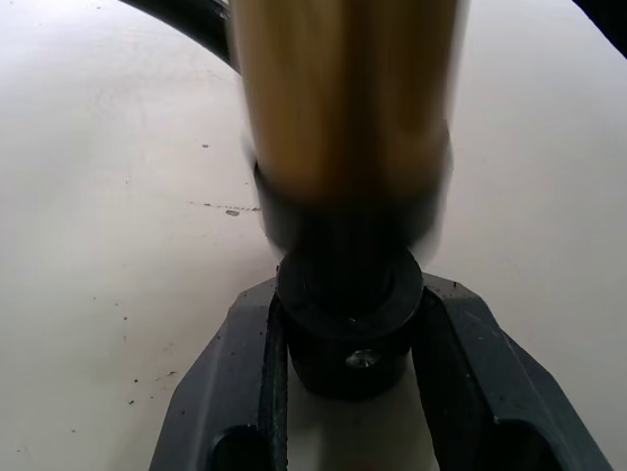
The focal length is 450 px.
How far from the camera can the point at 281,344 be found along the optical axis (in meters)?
0.077

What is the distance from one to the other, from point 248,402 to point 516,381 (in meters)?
0.038

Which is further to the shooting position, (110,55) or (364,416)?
(110,55)

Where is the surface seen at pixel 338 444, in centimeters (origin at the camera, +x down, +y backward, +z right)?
(4.2, -8.8, 0.5)

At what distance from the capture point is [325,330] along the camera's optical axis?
0.248ft

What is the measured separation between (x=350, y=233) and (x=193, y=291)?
62 mm

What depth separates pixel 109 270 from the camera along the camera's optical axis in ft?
0.388

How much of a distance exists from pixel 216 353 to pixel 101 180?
9.9cm

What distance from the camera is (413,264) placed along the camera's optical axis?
0.082 m

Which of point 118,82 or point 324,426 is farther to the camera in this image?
point 118,82

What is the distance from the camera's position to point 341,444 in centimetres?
8.8

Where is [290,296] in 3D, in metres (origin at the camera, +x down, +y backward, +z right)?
(0.011, -0.079, -0.004)

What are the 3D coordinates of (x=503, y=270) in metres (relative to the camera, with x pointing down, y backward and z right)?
(0.010, -0.119, 0.051)

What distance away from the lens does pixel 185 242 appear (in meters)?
0.125

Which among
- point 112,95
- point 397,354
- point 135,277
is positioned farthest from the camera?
point 112,95

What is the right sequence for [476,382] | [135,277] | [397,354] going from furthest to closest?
[135,277] > [397,354] > [476,382]

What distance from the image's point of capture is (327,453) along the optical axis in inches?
3.44

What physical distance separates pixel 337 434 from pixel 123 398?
0.047 metres

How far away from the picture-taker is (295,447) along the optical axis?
0.289 ft

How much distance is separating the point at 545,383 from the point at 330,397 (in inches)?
1.66

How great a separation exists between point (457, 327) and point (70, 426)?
0.080 metres

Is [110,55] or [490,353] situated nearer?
[490,353]

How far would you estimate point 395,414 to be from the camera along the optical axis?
0.300ft
